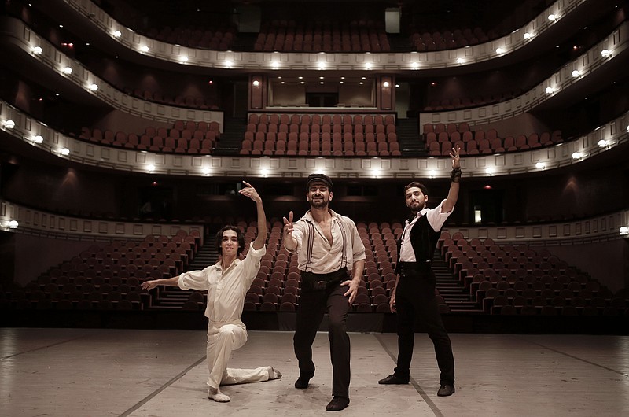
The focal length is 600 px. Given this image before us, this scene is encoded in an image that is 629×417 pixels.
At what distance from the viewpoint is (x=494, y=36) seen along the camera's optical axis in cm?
2294

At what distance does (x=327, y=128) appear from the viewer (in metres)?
22.1

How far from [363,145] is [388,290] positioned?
9018mm

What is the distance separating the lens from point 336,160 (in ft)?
66.0

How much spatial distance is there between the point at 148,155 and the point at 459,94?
12.3 meters

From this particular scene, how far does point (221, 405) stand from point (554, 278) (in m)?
11.5

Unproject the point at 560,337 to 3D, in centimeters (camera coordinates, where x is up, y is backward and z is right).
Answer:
(-226, -1045, 431)

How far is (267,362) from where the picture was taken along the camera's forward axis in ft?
21.0

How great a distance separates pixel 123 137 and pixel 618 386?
1812 cm

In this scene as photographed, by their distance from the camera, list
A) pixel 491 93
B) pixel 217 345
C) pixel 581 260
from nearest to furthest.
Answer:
pixel 217 345 → pixel 581 260 → pixel 491 93

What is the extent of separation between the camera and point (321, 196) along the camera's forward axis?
4.28 m

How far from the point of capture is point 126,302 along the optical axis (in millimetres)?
11914

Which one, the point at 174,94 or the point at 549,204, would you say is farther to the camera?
the point at 174,94

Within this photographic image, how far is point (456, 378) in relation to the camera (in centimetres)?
527

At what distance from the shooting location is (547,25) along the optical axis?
1888cm

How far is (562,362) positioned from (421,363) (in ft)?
5.20

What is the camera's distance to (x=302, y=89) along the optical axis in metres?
25.6

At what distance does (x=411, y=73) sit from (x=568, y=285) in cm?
1262

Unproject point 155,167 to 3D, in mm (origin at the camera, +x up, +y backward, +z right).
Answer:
(1328, -19516, -5222)

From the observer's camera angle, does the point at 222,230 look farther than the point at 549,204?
No

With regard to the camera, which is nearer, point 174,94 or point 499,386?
point 499,386

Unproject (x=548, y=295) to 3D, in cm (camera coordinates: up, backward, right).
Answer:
(-176, -1208, 475)

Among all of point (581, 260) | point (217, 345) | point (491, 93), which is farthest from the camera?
point (491, 93)
